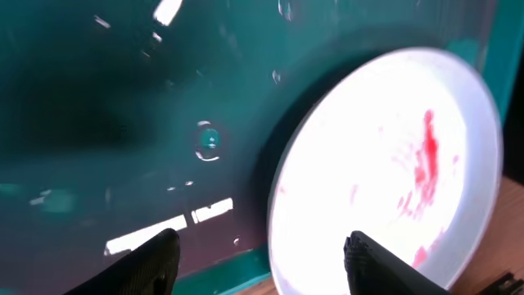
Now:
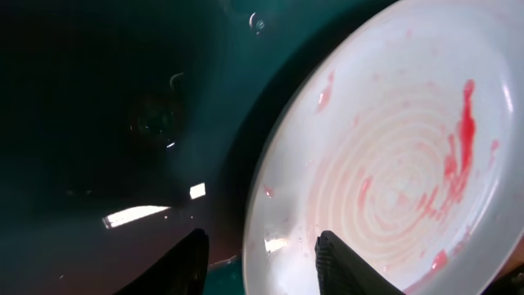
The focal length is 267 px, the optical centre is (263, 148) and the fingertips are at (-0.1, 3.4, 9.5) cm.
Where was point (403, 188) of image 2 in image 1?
[384, 193]
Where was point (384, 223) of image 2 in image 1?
[371, 219]
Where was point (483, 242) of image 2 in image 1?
[456, 242]
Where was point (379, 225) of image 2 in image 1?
[368, 221]
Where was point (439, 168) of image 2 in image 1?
[411, 177]
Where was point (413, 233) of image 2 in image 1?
[395, 229]
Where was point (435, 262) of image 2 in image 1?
[417, 257]
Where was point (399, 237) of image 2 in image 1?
[385, 231]
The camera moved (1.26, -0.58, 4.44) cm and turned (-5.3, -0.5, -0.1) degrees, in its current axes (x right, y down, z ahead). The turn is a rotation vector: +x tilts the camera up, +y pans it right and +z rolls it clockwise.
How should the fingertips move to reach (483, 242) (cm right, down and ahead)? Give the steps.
Same point in image 1: (456, 242)
Lens distortion: small
Without the rotation = (456, 242) rotated by (5.3, 0.5, 0.1) degrees = (454, 216)
Disparity in x = 454 - 483 = -29 px
Pixels from centre = 454 - 263 = 191 px
Depth = (focal length * move right - pixels from centre * move ahead) / disparity = (267 * 1.26 - 191 * 4.44) / (-29) = (336.42 - 848.04) / (-29) = -511.62 / (-29) = 17.6 cm
Right of the camera ~ 14.7 cm
Down from the camera ~ 6.4 cm
Offset = (right, down, depth) - fingertips = (14.7, 6.4, 17.6) - (-0.1, 3.4, 9.5) = (14.8, 3.0, 8.1) cm
If I closed now, would that point be between the fingertips? no
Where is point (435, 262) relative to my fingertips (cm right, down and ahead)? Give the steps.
Same point in image 1: (417, 257)
Lens distortion: small
Without the rotation = (417, 257) rotated by (5.3, 0.5, 0.1) degrees = (415, 230)
Disparity in y = 230 - 262 = -32 px
Pixels from centre = 230 - 148 = 82 px
Depth = (focal length * move down - pixels from centre * move ahead) / disparity = (267 * (-0.58) - 82 * 4.44) / (-32) = (-154.86 - 364.08) / (-32) = -518.94 / (-32) = 16.2 cm
Right of the camera ~ 10.6 cm
Down from the camera ~ 7.0 cm
Offset = (right, down, depth) - fingertips = (10.6, 7.0, 16.2) - (-0.1, 3.4, 9.5) = (10.7, 3.6, 6.7) cm
If I closed now, would that point be between the fingertips? no
